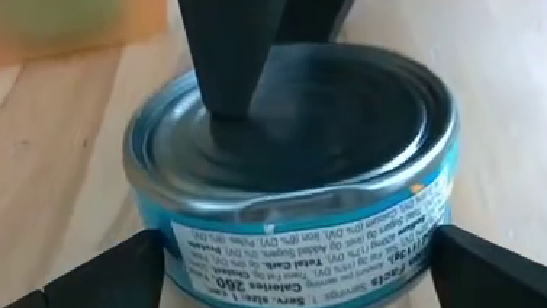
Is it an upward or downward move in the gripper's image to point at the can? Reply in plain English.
To point straight at the can, the robot's hand shifts in its camera picture up.

